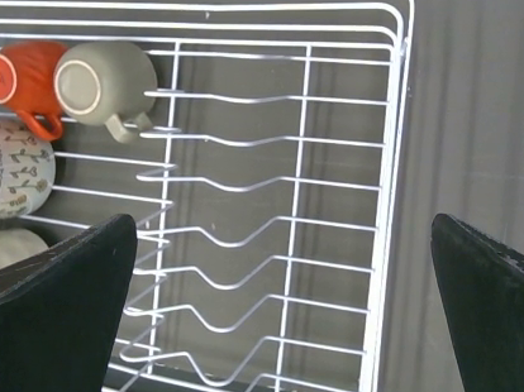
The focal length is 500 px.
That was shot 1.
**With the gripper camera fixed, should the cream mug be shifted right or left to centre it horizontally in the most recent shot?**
Right.

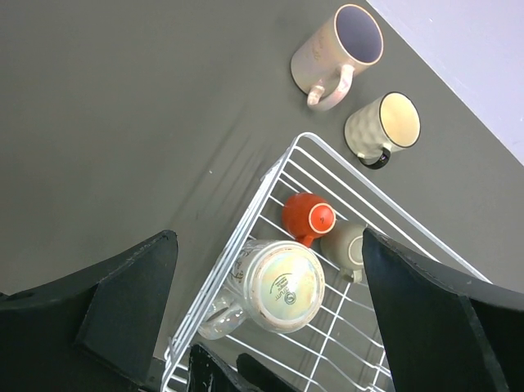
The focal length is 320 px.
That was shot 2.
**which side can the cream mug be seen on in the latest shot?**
Right.

